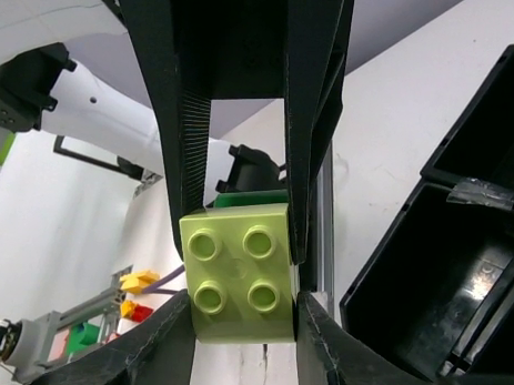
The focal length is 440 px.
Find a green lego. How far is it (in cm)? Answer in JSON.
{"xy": [237, 249], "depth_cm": 13.5}
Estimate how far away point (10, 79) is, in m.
0.386
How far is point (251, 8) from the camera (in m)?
0.130
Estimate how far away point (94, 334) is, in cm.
90.0
